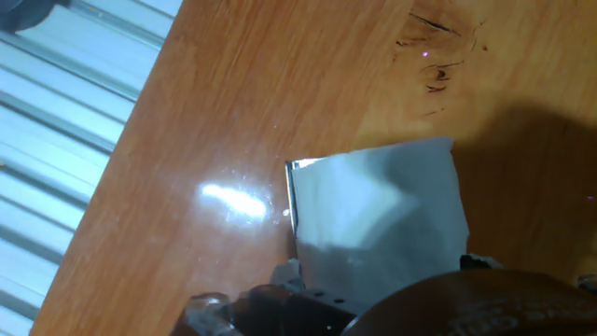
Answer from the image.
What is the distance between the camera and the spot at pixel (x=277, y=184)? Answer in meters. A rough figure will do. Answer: about 0.32 m
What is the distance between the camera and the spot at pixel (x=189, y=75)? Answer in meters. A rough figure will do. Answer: about 0.33 m
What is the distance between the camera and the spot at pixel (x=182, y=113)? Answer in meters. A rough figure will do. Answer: about 0.33 m
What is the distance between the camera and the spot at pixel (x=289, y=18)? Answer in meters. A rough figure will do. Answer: about 0.33 m
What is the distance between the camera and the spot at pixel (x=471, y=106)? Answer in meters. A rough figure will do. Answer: about 0.33 m
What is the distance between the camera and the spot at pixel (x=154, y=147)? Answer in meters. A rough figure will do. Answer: about 0.32 m
